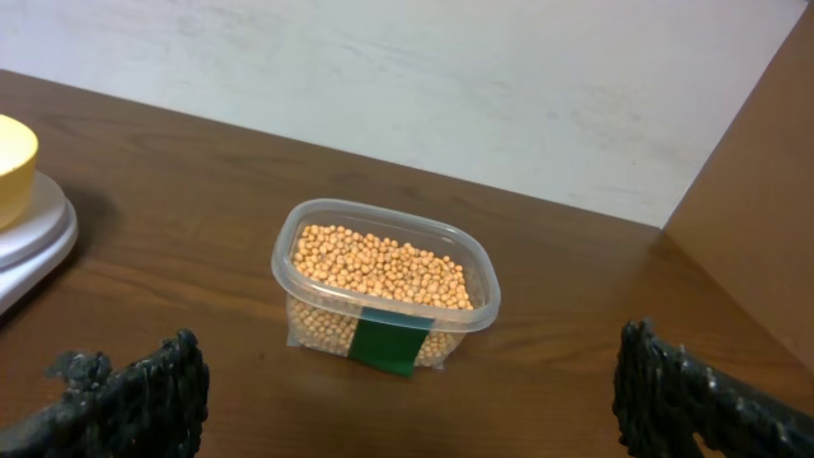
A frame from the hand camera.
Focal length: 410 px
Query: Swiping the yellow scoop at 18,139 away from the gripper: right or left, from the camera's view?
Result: left
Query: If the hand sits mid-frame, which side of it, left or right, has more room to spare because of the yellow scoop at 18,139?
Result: right
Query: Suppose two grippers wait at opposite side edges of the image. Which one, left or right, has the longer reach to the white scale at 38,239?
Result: right
